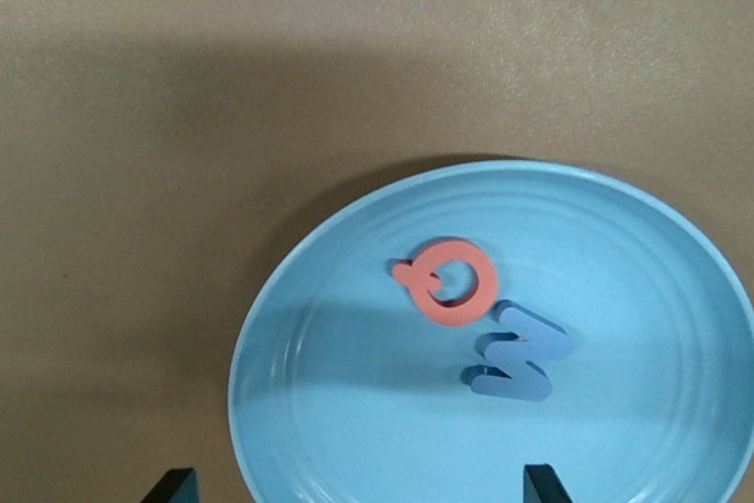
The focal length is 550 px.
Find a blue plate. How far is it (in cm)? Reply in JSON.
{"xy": [369, 500], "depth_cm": 23.8}
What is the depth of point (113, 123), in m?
0.19
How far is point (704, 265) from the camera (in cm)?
18.5
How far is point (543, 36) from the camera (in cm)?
18.2
